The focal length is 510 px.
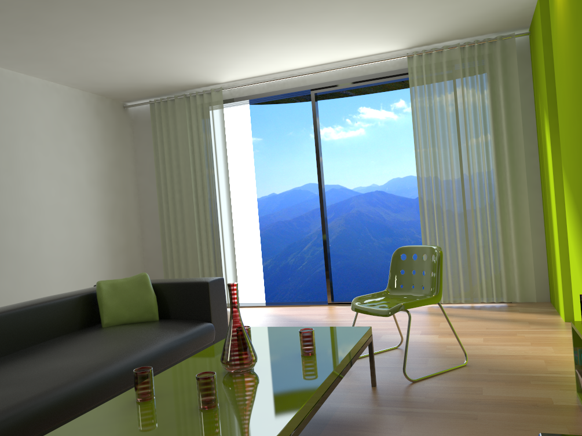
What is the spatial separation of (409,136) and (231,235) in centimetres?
672

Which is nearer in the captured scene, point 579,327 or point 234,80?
point 579,327

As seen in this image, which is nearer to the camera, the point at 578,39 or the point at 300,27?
the point at 578,39

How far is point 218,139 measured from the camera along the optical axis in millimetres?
6004

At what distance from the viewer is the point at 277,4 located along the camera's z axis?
153 inches

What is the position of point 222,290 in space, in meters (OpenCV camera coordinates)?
(-0.51, 0.54, 3.79)

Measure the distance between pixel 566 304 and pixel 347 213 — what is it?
7.83 meters

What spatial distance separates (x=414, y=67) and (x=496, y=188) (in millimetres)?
1473

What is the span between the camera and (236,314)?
230 centimetres

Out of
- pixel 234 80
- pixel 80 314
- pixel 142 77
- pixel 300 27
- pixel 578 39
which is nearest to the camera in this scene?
pixel 578 39

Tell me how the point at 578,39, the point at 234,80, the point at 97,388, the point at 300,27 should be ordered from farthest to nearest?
1. the point at 234,80
2. the point at 300,27
3. the point at 578,39
4. the point at 97,388

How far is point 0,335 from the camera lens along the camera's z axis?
2891 mm

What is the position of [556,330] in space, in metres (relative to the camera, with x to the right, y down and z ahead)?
(2.01, 0.86, 3.90)

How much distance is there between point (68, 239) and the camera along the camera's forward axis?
5406 millimetres

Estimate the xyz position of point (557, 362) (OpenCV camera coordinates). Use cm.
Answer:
(163, 89, 314)

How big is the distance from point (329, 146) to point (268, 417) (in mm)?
10478

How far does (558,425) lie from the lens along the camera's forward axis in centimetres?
228

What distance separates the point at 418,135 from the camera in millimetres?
5247

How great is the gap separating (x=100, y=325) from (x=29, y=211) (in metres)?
2.04

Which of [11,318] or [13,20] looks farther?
[13,20]

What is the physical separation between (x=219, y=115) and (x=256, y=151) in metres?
5.82

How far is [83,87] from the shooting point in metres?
5.64

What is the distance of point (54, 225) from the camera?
5.25 meters
